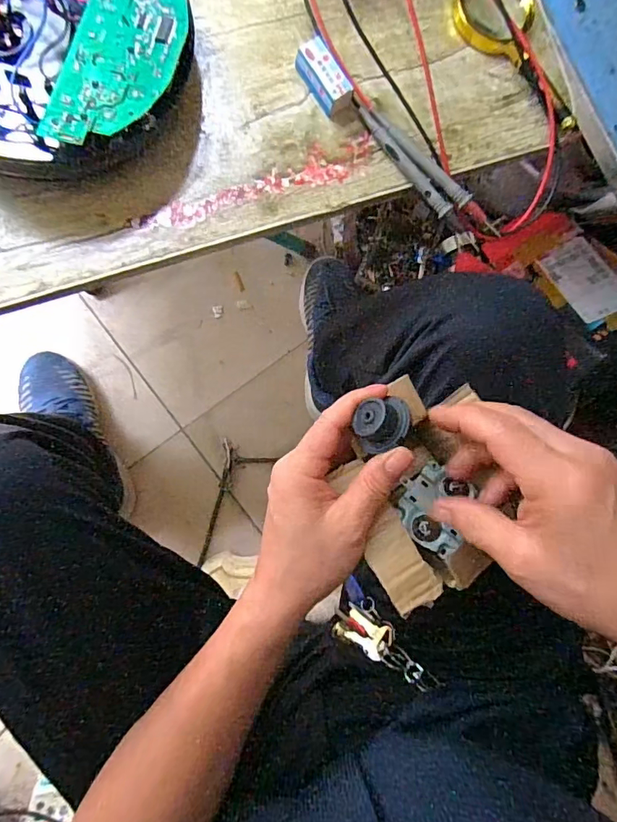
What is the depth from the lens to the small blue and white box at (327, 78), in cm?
36.8
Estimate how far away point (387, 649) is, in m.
0.418
